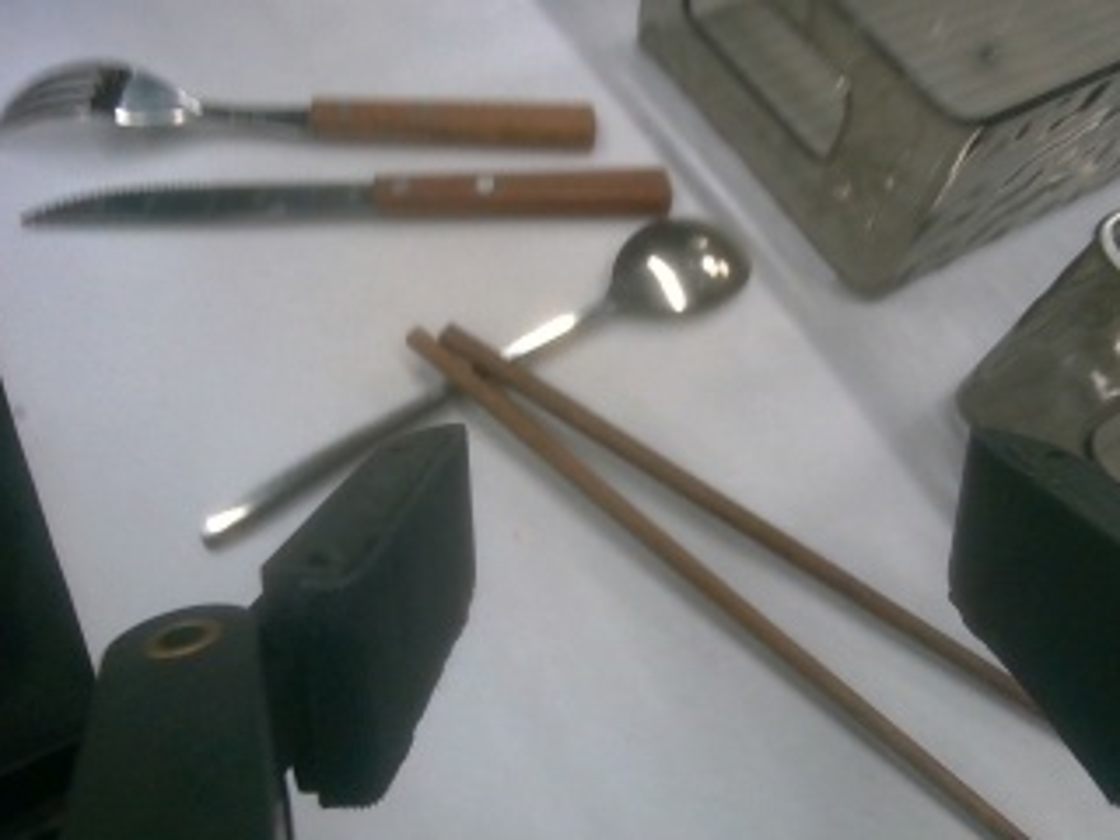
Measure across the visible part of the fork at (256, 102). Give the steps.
True size ≈ 19.1 cm
Endpoints: (12, 99), (590, 107)
Apparent size = √((590 − 12)² + (107 − 99)²) = 578 px
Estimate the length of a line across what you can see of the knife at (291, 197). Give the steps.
True size ≈ 19.8 cm
Endpoints: (57, 201), (669, 191)
Apparent size = √((669 − 57)² + (201 − 191)²) = 612 px
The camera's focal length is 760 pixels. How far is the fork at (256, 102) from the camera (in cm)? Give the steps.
Distance from the camera = focal length × true size / apparent size = 760 × 19.1 / 578 = 25.1 cm
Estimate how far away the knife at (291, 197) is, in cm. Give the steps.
Distance from the camera = focal length × true size / apparent size = 760 × 19.8 / 612 = 24.6 cm
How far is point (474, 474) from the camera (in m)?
0.215
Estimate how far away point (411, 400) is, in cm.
22.2
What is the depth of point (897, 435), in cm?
23.2
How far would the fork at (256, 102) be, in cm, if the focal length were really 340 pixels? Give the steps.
Distance from the camera = focal length × true size / apparent size = 340 × 19.1 / 578 = 11.2 cm
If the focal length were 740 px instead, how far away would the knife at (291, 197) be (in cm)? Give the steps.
Distance from the camera = focal length × true size / apparent size = 740 × 19.8 / 612 = 23.9 cm
